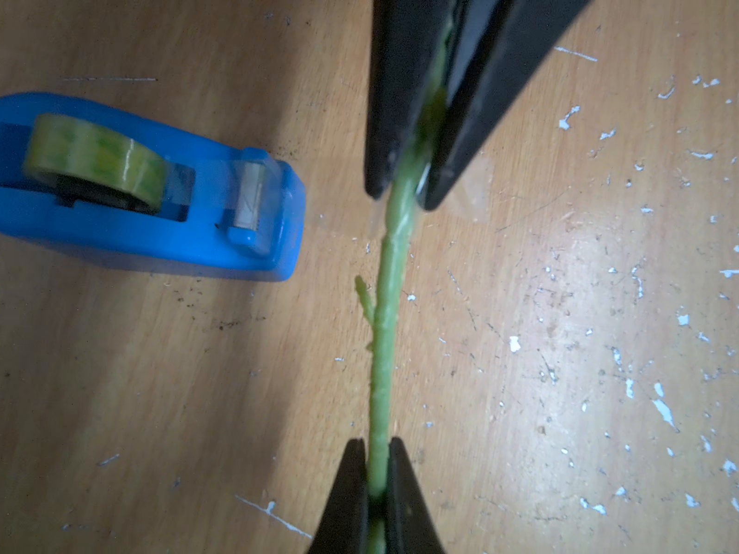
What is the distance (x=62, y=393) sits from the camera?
15.0cm

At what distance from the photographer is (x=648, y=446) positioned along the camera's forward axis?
0.156m

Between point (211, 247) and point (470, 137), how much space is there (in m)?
0.109

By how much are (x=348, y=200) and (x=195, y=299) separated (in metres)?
0.092

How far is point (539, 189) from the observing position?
172mm

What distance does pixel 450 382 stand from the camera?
15.7 centimetres

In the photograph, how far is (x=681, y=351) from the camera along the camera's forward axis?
0.162m

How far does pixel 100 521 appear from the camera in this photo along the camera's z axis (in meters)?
0.144

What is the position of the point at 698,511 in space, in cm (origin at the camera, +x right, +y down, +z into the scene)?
(16.4, 10.9, 15.2)

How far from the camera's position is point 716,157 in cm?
17.7

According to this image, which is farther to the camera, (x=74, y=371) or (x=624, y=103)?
(x=624, y=103)

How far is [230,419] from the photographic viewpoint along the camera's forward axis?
151mm

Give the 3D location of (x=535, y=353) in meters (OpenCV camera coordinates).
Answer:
(0.086, 0.037, 0.160)

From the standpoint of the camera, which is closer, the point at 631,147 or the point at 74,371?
the point at 74,371

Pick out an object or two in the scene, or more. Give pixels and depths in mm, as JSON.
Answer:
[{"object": "blue tape dispenser", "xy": [121, 240], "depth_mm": 120}]

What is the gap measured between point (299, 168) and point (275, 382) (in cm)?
10.6

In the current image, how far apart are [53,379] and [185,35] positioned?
0.604 feet

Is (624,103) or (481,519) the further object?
(624,103)
